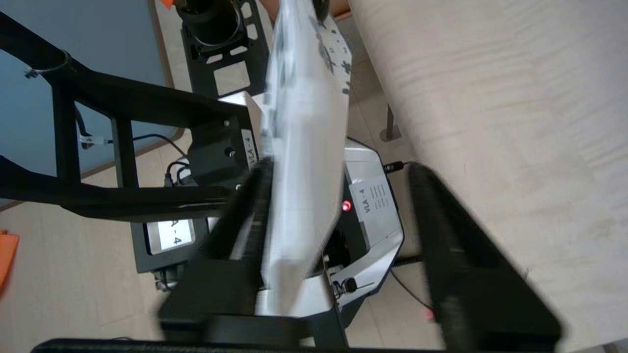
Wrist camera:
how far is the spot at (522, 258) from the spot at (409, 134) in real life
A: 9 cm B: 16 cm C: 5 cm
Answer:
B
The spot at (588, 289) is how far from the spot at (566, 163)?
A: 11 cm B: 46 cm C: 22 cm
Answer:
A
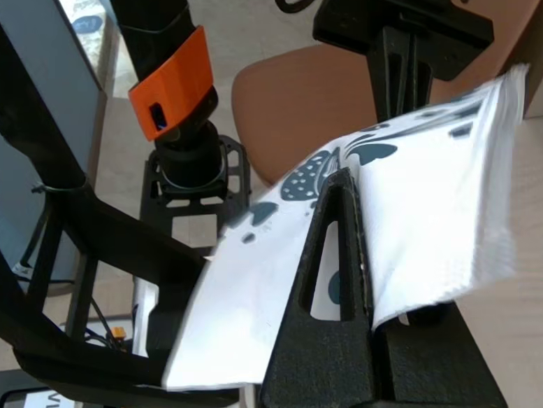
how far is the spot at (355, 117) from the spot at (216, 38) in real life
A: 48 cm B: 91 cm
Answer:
B
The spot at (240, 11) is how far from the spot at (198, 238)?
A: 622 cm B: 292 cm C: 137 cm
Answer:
C
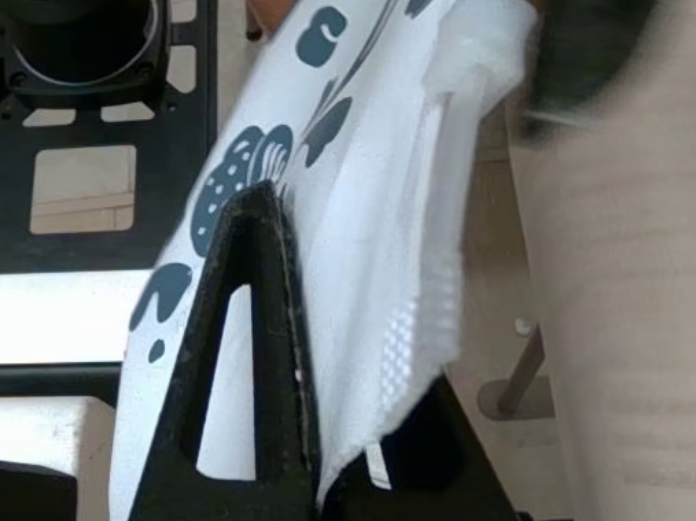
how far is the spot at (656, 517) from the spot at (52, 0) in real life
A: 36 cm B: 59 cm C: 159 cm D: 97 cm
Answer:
A
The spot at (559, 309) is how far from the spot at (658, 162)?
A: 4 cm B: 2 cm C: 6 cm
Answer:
C
